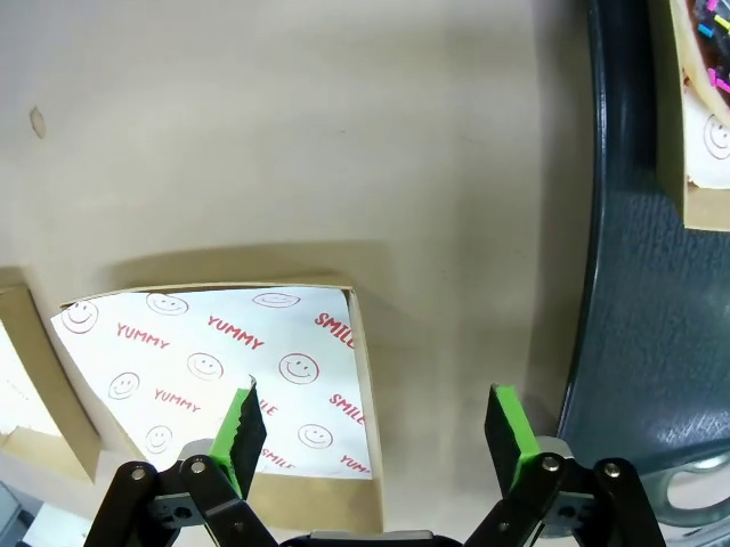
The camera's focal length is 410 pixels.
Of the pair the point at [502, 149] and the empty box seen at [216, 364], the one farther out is the empty box seen at [216, 364].
